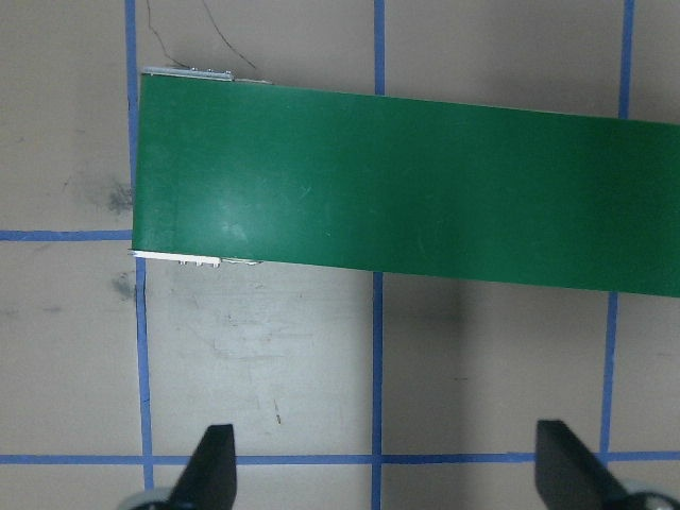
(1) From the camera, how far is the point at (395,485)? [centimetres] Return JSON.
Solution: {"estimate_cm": 52.0}
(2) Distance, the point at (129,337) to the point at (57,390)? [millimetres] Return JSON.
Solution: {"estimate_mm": 95}
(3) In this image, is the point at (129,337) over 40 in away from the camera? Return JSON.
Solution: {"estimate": false}
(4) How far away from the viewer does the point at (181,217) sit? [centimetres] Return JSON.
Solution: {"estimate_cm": 42.1}
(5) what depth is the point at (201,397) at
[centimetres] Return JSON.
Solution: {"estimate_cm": 50.9}
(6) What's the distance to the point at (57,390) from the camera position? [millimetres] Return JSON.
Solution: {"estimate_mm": 507}
